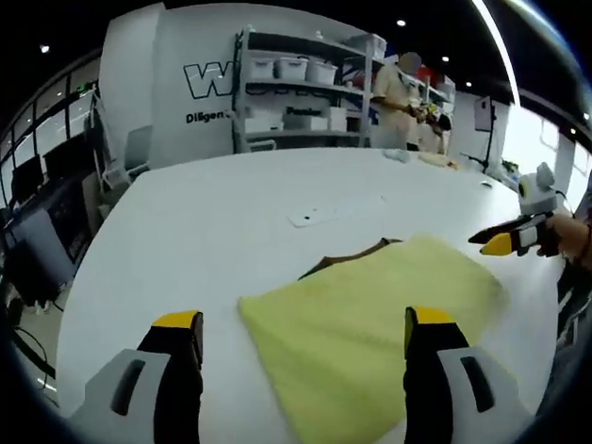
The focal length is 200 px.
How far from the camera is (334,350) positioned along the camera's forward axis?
16.1cm

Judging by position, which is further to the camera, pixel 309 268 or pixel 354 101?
pixel 354 101

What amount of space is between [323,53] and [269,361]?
9.690 feet

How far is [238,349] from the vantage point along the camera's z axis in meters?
0.16

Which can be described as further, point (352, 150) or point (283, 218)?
point (352, 150)

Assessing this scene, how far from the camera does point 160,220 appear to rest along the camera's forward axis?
1.161ft

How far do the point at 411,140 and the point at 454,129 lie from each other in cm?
363.9

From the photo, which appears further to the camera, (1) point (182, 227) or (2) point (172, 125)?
(2) point (172, 125)

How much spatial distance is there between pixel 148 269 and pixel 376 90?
1738mm

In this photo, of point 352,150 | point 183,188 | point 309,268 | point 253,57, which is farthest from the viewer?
point 253,57

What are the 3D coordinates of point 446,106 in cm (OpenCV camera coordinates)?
(346.8, -269.4, 304.7)

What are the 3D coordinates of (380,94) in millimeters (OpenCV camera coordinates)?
(657, -999, 1235)

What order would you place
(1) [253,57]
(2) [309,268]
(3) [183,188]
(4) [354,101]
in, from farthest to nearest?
(4) [354,101], (1) [253,57], (3) [183,188], (2) [309,268]

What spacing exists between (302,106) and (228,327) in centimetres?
280.5

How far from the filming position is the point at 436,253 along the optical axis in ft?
0.93

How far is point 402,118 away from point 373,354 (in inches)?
62.69

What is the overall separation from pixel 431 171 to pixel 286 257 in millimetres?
919

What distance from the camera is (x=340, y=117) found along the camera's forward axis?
216.5 cm

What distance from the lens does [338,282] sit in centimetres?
23.8

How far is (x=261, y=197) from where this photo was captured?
447mm

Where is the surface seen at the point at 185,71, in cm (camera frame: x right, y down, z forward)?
(-126.5, -171.0, 151.8)

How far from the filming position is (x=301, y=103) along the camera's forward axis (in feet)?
7.83

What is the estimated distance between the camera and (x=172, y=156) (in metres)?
1.95
